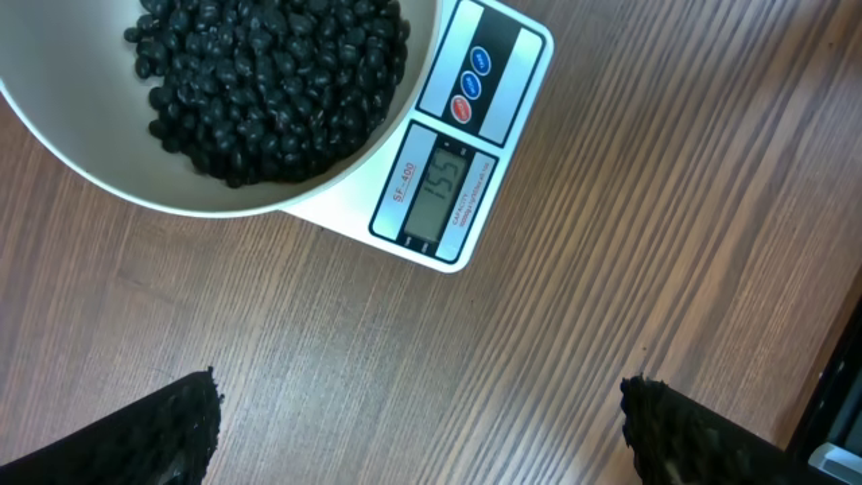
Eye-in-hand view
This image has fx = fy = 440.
**After a 40 centimeters push forward along its pointing axis, is the end effector still shy of the scale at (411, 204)? Answer yes or no.**
No

**After a 8 centimeters push forward along its pointing axis, is the end effector still shy of the bowl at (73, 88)? Answer yes or no.**
Yes

**Should the jaws be shifted right to match up with the bowl? Answer yes or no.**
No

**Follow the gripper's pointing line: does it get within 4 centimeters of the scale? Answer yes or no.**
Yes

